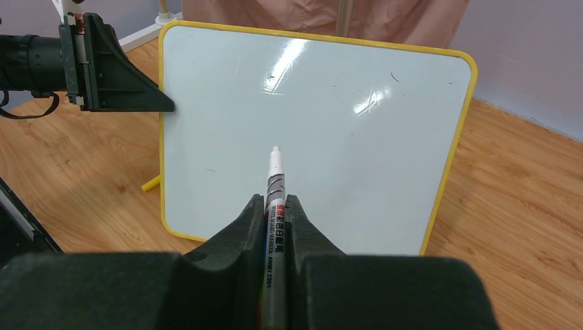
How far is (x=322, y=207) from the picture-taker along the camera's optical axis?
1.189 ft

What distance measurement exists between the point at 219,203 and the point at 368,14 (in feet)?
1.164

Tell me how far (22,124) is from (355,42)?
0.650 meters

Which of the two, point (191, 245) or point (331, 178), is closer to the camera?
point (331, 178)

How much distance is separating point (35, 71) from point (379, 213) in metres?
0.401

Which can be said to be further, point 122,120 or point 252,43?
point 122,120

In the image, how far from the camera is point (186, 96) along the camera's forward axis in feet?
1.145

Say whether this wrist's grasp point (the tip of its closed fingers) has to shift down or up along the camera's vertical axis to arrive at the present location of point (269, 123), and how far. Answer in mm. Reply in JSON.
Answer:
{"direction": "up", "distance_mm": 66}

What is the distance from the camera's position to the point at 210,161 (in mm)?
369

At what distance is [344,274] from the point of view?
0.111 ft

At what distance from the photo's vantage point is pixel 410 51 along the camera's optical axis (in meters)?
0.296

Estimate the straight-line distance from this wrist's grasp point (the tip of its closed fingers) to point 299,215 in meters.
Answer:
0.038

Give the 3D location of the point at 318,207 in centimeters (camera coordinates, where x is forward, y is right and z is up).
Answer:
(36.3, 3.7, -5.5)

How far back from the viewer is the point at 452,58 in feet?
0.958

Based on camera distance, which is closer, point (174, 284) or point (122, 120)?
point (174, 284)

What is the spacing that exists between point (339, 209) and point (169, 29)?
0.286m

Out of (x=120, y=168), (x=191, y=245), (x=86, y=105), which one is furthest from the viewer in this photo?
(x=120, y=168)

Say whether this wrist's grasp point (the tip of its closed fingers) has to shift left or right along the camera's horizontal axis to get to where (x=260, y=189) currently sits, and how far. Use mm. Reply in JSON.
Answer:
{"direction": "left", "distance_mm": 29}

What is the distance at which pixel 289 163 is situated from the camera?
0.352 meters

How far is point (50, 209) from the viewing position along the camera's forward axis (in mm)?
462

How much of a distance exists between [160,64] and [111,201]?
25.8 centimetres

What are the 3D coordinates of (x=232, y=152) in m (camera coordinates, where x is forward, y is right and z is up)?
(0.361, -0.069, 0.013)

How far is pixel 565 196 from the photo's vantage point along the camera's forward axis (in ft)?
1.561

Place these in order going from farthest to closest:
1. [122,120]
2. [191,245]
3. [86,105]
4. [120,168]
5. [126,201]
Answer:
[122,120] → [120,168] → [126,201] → [191,245] → [86,105]

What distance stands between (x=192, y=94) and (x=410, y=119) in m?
0.249

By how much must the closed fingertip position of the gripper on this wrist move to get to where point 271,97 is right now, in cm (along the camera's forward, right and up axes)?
(18.4, -1.3, 9.4)

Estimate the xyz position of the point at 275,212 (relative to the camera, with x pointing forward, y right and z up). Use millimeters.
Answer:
(118, -5, -20)
